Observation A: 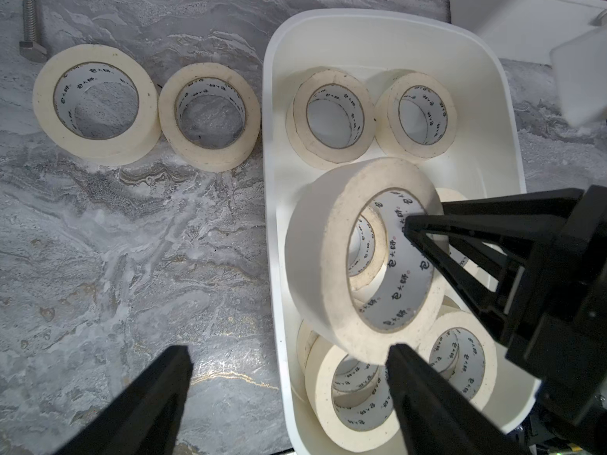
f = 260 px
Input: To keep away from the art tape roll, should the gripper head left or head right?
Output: right
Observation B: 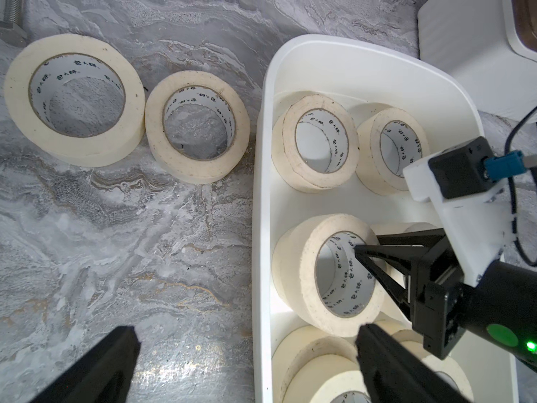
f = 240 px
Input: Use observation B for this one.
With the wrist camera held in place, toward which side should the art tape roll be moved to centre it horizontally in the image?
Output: right
